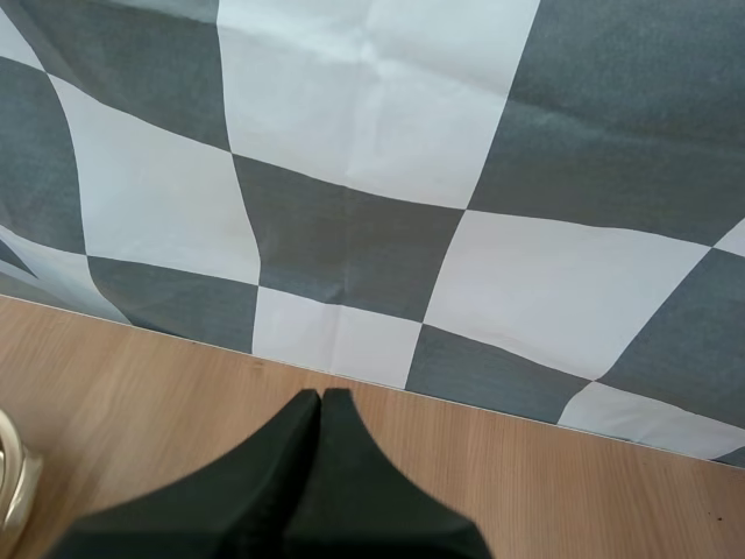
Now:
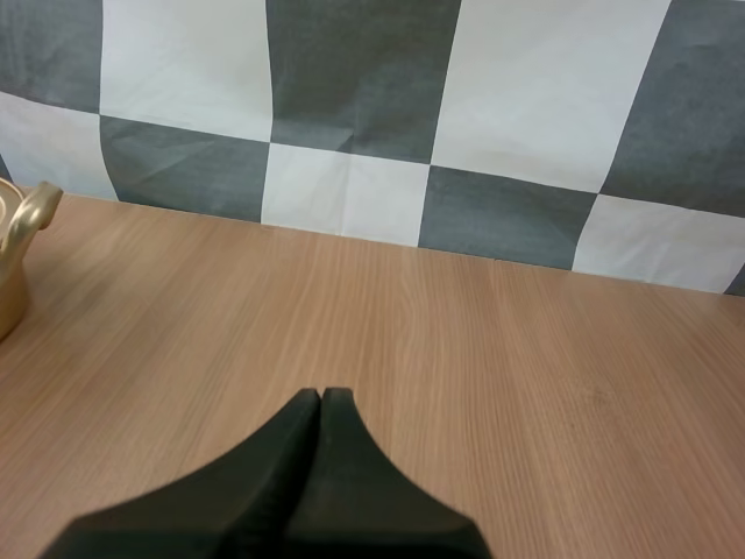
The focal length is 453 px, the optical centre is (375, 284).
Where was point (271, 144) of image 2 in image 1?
[260, 288]
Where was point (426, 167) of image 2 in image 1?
[418, 324]
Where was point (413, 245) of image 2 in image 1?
[400, 388]
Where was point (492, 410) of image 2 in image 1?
out of view
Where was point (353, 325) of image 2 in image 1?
hidden
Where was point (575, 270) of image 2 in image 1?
[560, 425]
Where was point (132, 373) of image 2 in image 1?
out of view
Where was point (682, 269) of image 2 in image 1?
[671, 438]
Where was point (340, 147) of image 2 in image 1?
[329, 298]
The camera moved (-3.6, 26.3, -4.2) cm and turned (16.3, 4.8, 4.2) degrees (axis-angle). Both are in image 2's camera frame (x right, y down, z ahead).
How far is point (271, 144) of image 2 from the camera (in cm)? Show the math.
Match in image 1: (260, 288)
Lens distortion: small
With the camera's turn undone = (260, 288) rotated by (-16.3, -4.8, -4.2) degrees = (217, 433)
Shift in y = 433 - 144 = 289 px
Pixels from centre = 433 - 284 = 149 px
Depth = (focal length × move down - pixels from centre × move ahead) / shift = (453 × 26.3 - 149 × (-4.2)) / 289 = (11913.9 - (-625.8)) / 289 = 12539.7 / 289 = 43.4 cm
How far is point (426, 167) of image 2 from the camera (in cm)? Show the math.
Match in image 1: (418, 324)
Lens distortion: small
With the camera's turn undone = (418, 324) rotated by (-16.3, -4.8, -4.2) degrees = (389, 458)
Shift in y = 458 - 167 = 291 px
Pixels from centre = 458 - 284 = 174 px
Depth = (focal length × move down - pixels from centre × move ahead) / shift = (453 × 26.3 - 174 × (-4.2)) / 291 = (11913.9 - (-730.8)) / 291 = 12644.7 / 291 = 43.5 cm
